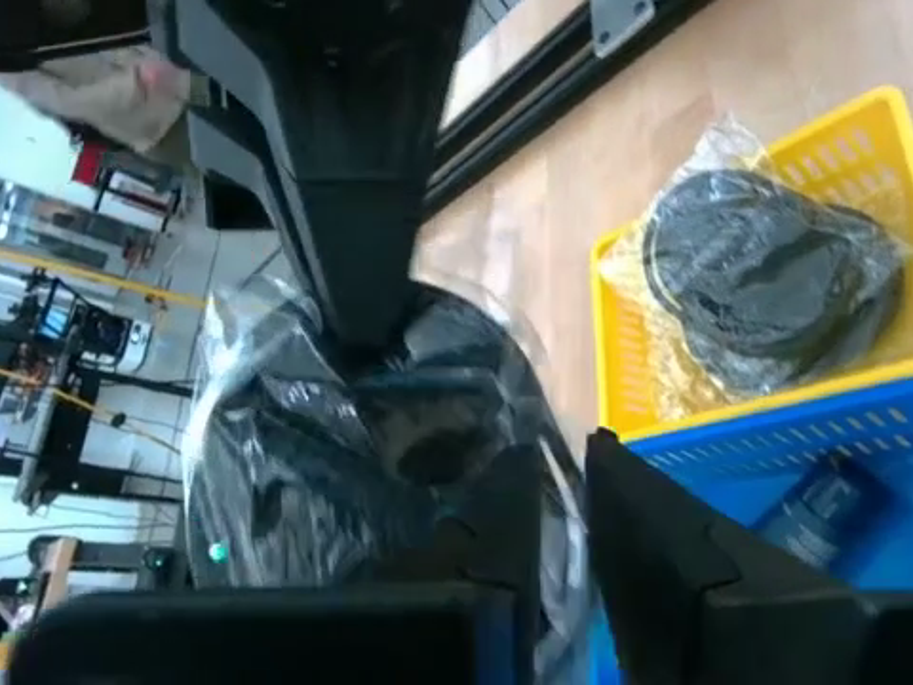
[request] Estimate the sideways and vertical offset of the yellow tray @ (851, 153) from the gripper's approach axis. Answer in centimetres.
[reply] It's 13.5cm to the right and 4.5cm up.
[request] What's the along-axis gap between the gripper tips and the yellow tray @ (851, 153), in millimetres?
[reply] 169mm along the approach axis.
